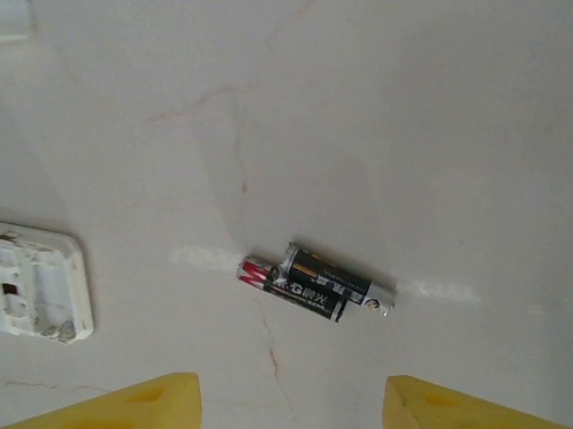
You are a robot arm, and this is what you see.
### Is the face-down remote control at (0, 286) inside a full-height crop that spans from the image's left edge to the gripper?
yes

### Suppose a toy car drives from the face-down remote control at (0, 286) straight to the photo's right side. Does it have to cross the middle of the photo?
yes

